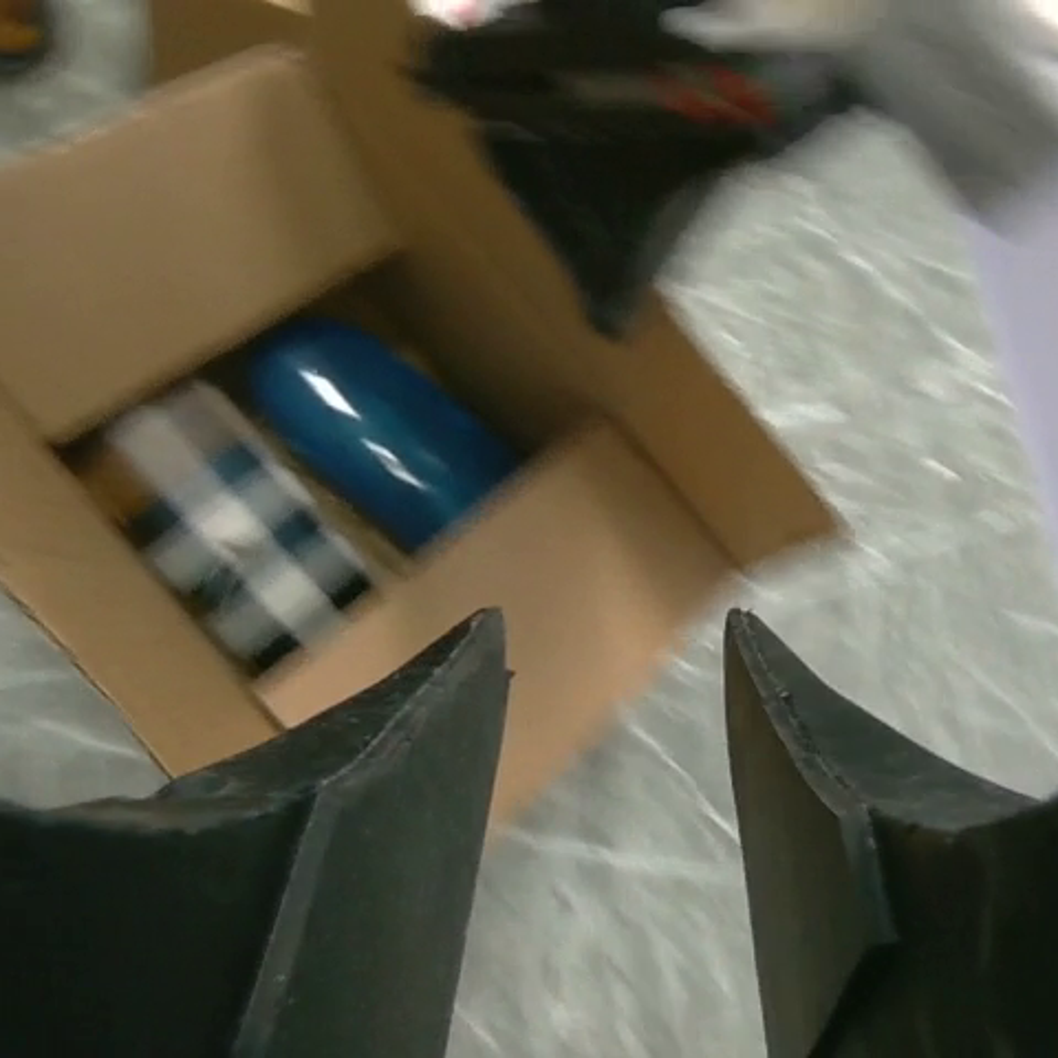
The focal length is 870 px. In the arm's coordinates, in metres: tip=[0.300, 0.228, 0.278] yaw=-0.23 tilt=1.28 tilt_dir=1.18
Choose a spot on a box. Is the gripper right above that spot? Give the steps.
Box: pixel (285, 181)
Where the gripper would land: (349, 761)
Error right in the picture: about -0.065 m
Error up in the picture: about 0.200 m
Picture right, in the arm's axes = (cos(yaw), sin(yaw)) = (cos(-0.23), sin(-0.23)) = (0.974, -0.228)
Picture up, in the arm's axes = (-sin(yaw), cos(yaw)) = (0.228, 0.974)
Move = error right * picture right + error up * picture up = -0.065 * (0.974, -0.228) + 0.200 * (0.228, 0.974) = (-0.018, 0.210) m
Goal = tip + move = (0.300, 0.228) + (-0.018, 0.210) = (0.282, 0.438) m
Length of the move = sqrt((-0.018)^2 + 0.210^2) = 0.211 m
Lined up (within 0.02 m)? 0.211 >= 0.02, so no
